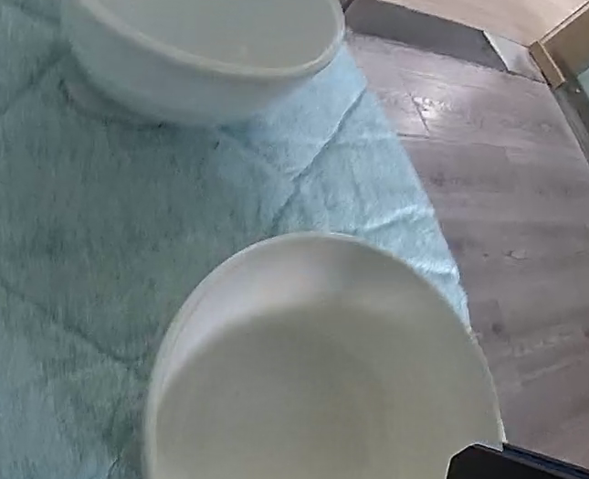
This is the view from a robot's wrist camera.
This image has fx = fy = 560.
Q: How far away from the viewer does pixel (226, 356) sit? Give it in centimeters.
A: The range from the camera to pixel (226, 356) is 17cm.
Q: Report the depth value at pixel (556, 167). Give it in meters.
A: Pixel (556, 167) is at a depth of 1.41m.
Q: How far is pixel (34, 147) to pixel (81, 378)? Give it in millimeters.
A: The real-world distance between pixel (34, 147) and pixel (81, 378) is approximately 78mm.
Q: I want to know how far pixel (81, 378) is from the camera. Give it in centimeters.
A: In camera coordinates, pixel (81, 378) has a depth of 14cm.
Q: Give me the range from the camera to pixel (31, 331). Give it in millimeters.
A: Measured from the camera, pixel (31, 331) is 143mm away.
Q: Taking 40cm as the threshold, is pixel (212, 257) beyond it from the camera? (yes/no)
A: No.
